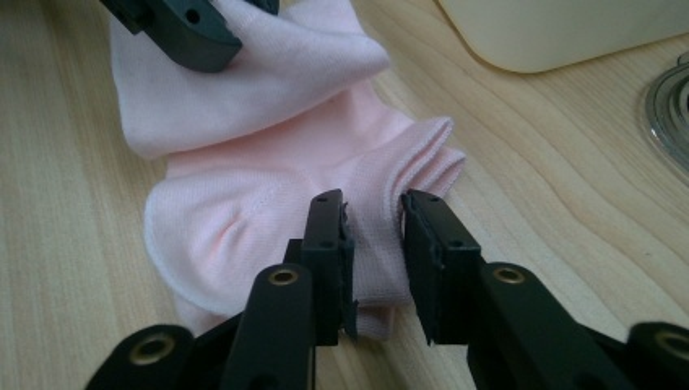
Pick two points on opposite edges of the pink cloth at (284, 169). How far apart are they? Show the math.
Actual size ~ 8.9 cm
Edge pixels: (168, 169), (459, 169)
Size in the image = 459 - 168 = 291 px
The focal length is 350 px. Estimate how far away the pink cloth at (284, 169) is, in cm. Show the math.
Depth = focal length * actual size / size in the image = 350 * 8.9 / 291 = 10.7 cm
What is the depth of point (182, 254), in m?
0.091
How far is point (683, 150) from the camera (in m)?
0.131
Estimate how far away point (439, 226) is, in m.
0.074
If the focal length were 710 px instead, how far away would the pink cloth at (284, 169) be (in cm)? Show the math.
Depth = focal length * actual size / size in the image = 710 * 8.9 / 291 = 21.7 cm
